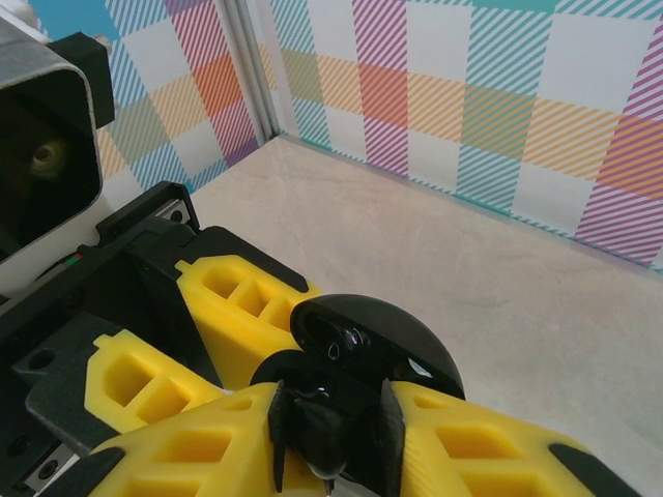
What left-right and up-down translation of the end effector aligns it with the glossy charging case at column 372, row 341, leaving depth alone in centimeters? 0.9 centimeters right, 1.0 centimeters up
What's the remaining forward stroke to the glossy charging case at column 372, row 341 in centimeters? 1.0 centimeters
